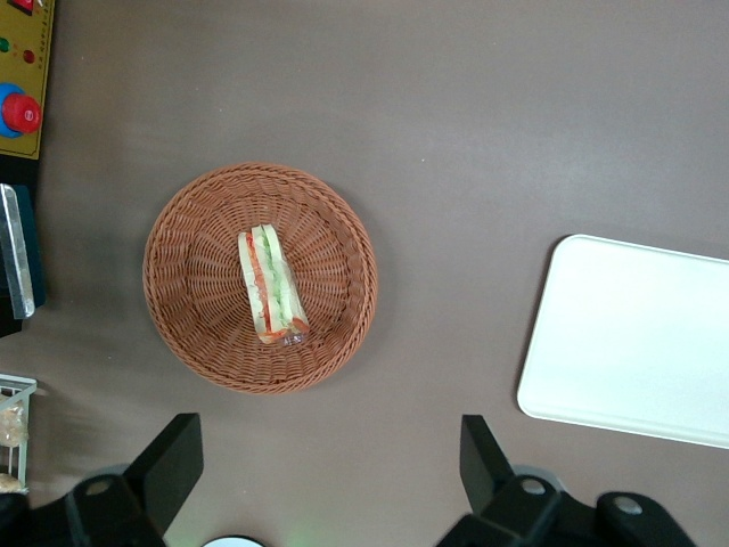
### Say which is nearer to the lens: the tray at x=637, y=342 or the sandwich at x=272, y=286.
The sandwich

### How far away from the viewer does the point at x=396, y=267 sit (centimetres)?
59.7cm

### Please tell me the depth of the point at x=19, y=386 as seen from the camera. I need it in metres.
0.626m

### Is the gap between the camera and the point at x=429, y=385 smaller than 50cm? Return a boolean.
False

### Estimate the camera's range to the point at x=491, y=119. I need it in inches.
22.1in

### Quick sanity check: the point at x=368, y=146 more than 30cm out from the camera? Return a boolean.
True

